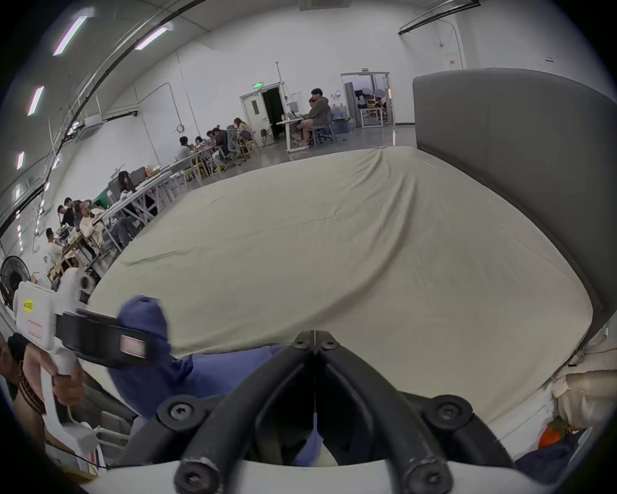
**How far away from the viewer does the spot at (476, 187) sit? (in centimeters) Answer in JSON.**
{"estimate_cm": 55.4}

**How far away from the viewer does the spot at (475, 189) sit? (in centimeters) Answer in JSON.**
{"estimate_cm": 54.6}

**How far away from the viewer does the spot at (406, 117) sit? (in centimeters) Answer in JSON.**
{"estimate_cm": 546.1}

